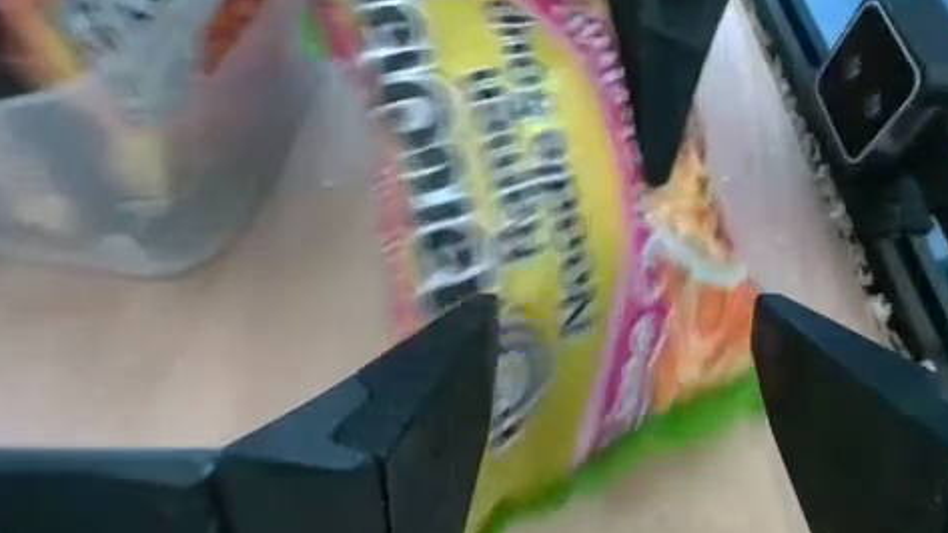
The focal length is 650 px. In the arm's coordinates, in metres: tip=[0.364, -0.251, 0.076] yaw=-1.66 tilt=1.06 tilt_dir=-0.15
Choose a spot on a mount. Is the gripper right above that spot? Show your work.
Mount: at (878, 77)
Spot straight below the gripper: (590, 417)
Gap right in the picture ≈ 0.096 m
Gap up in the picture ≈ 0.110 m
Picture right, in the arm's axes = (cos(yaw), sin(yaw)) = (cos(-1.66), sin(-1.66)) = (-0.089, -0.996)
Picture up, in the arm's axes = (-sin(yaw), cos(yaw)) = (0.996, -0.089)
Move = gap right × picture right + gap up × picture up = 0.096 × (-0.089, -0.996) + 0.110 × (0.996, -0.089) = (0.101, -0.105) m
New position = tip + move = (0.364, -0.251) + (0.101, -0.105) = (0.465, -0.356) m
Distance to move = √(0.101² + (-0.105)²) = 0.146 m
Lined up (within 0.02 m)? 0.146 ≥ 0.02, so no
